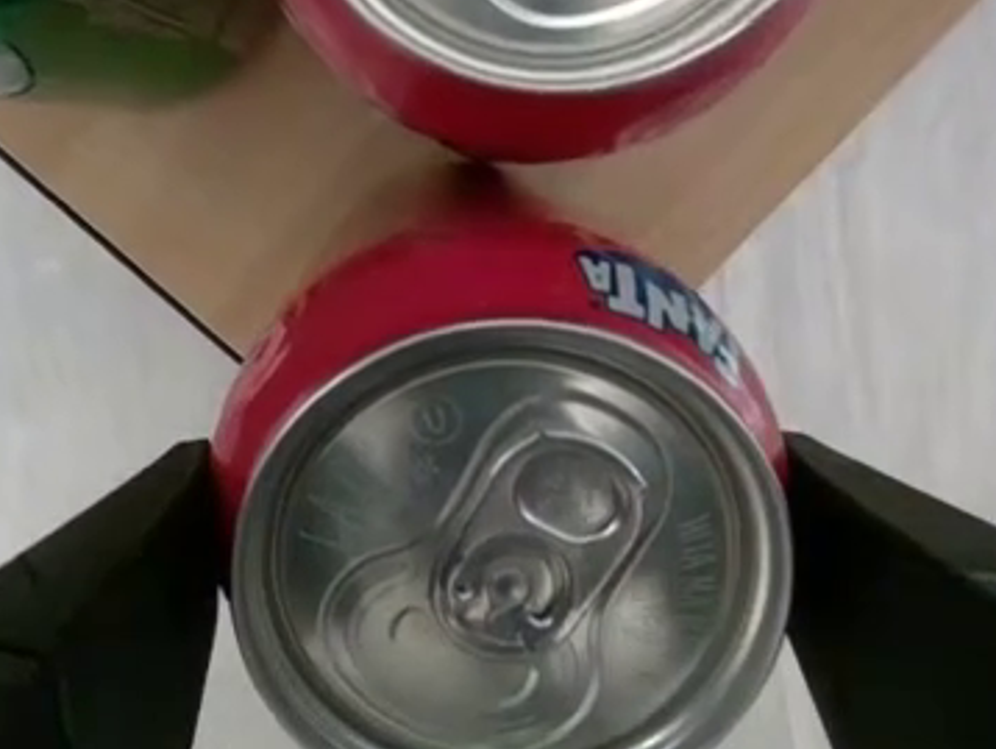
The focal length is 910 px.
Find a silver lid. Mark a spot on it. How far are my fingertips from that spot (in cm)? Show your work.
Where the fingertips would meet: at (496, 502), depth ≈ 10.9 cm
Silver lid: at (516, 555), depth ≈ 8.8 cm
Forward = object depth - fingertip depth = 8.8 - 10.9 = -2.1 cm
Right of the fingertips ≈ 0.0 cm
Down from the fingertips ≈ 0.2 cm
Straight-line distance = √(forward² + right² + down²) = √((-2.1)² + 0.0² + 0.2²) = 2.1 cm
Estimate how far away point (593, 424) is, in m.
0.09
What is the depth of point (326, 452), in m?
0.09
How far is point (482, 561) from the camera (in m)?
0.09
